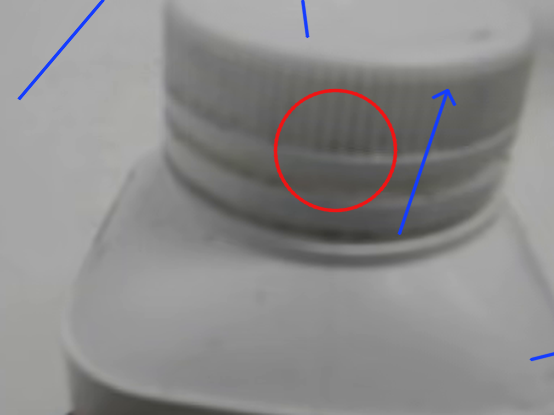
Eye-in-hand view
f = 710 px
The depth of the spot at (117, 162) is 25.5 cm.
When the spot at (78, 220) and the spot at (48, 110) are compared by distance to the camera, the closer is the spot at (78, 220).
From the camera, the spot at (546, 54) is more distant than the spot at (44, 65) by 4.9 cm.
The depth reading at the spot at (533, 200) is 25.6 cm.
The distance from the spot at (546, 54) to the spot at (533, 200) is 13.6 cm.
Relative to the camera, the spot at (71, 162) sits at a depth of 25.3 cm.
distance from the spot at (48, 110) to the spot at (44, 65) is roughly 4.0 cm
